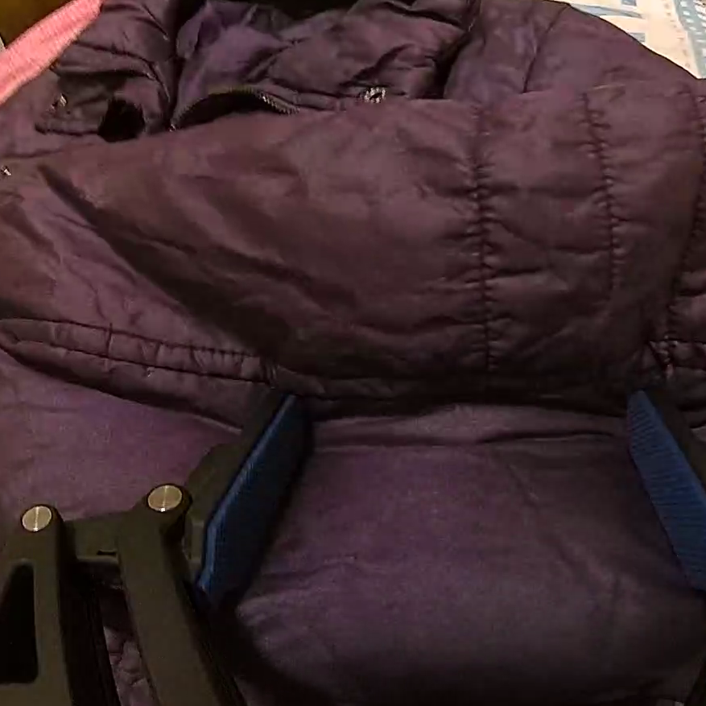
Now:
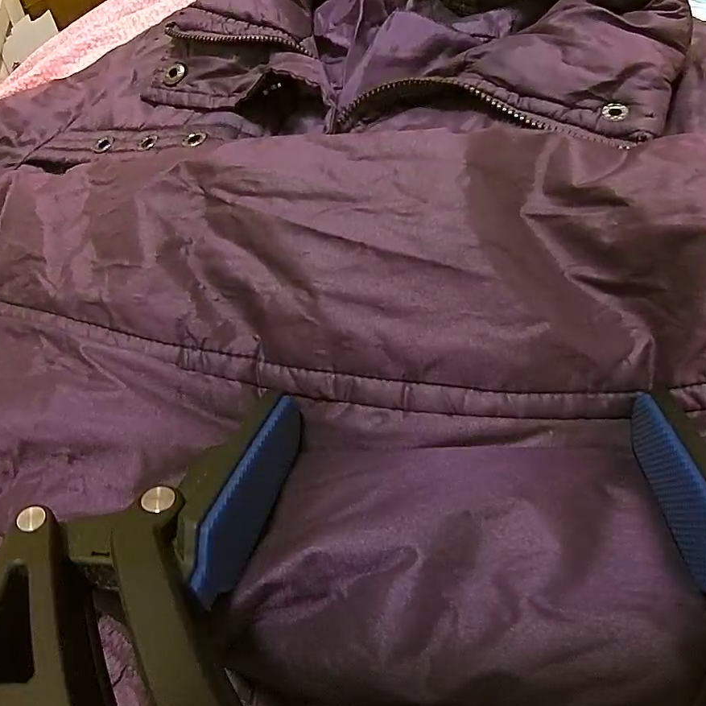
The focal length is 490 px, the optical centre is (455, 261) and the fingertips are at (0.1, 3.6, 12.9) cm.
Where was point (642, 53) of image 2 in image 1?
[410, 35]
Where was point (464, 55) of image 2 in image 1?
[269, 64]
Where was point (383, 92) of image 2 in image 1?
[201, 106]
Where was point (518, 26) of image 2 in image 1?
[335, 26]
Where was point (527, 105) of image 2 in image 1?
[302, 101]
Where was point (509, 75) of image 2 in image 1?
[289, 75]
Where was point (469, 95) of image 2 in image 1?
[256, 99]
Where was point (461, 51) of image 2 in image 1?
[269, 58]
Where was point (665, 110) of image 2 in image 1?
[425, 87]
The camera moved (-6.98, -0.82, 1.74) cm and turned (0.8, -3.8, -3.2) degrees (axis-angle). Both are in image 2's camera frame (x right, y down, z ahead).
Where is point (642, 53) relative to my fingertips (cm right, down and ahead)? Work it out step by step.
Match in image 1: (410, 35)
Lens distortion: too large to triangulate
Depth ≈ 16.3 cm
Right of the camera ≈ 7.0 cm
Down from the camera ≈ -7.8 cm
Offset = (right, down, depth) - fingertips = (7.0, -7.8, 16.3) - (0.1, 3.6, 12.9) = (6.9, -11.4, 3.4) cm
Is that point where the fingertips would close? no
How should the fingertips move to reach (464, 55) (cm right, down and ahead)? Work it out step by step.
Match in image 1: (269, 64)
Lens distortion: too large to triangulate
Depth ≈ 18.7 cm
Right of the camera ≈ 0.4 cm
Down from the camera ≈ -8.4 cm
Offset = (right, down, depth) - fingertips = (0.4, -8.4, 18.7) - (0.1, 3.6, 12.9) = (0.3, -12.0, 5.8) cm
Is that point where the fingertips would close? no
